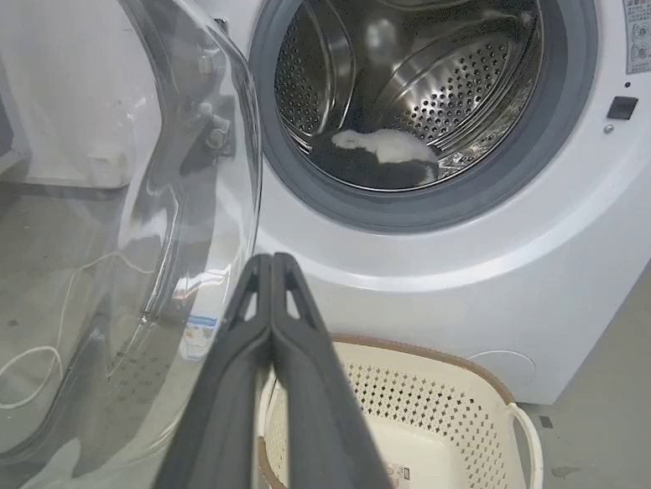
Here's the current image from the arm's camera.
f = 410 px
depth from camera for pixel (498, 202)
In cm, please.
50 cm
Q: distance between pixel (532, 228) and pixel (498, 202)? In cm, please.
6 cm
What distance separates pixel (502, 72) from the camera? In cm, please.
70 cm
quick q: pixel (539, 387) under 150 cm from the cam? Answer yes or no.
yes
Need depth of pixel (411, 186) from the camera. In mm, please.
591 mm
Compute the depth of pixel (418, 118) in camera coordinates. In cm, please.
76 cm
